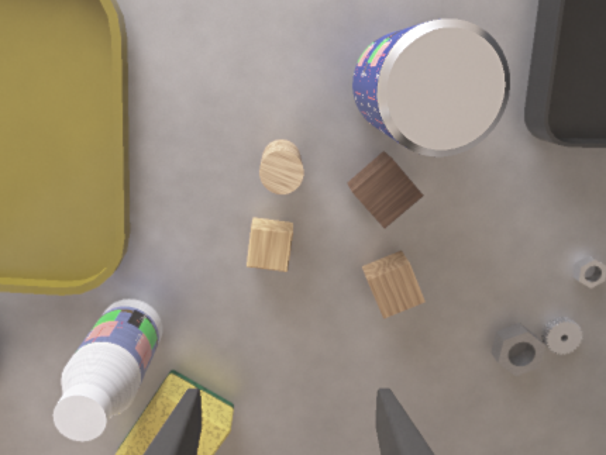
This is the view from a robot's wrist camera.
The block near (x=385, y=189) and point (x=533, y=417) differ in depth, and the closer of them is the block near (x=385, y=189).
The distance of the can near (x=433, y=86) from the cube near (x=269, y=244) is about 164 millimeters.
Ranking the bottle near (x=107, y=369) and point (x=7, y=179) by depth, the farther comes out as point (x=7, y=179).
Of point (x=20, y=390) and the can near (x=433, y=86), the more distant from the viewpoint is point (x=20, y=390).
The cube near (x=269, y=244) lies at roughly 423 millimeters from the camera.
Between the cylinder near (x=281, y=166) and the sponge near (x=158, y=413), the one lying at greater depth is the sponge.
